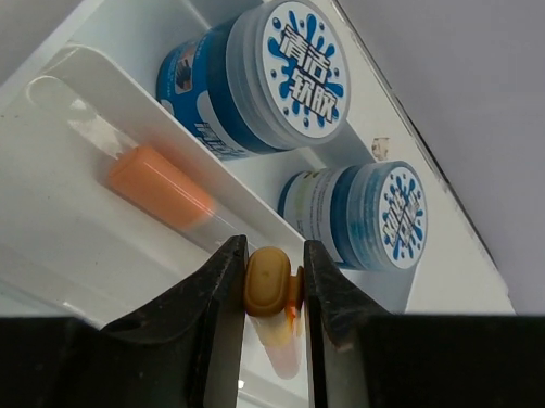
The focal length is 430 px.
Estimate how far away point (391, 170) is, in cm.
23.5
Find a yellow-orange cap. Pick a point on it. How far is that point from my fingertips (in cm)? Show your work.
Where the fingertips would meet: pixel (276, 248), depth ~ 14.9 cm
Yellow-orange cap: pixel (143, 177), depth ~ 17.8 cm
Forward = object depth - fingertip depth = 17.8 - 14.9 = 2.9 cm
Right of the fingertips ~ -5.6 cm
Down from the fingertips ~ -2.6 cm
Straight-line distance = sqrt(forward**2 + right**2 + down**2) = sqrt(2.9**2 + (-5.6)**2 + (-2.6)**2) = 6.8 cm
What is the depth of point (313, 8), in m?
0.188
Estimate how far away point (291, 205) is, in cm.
25.9
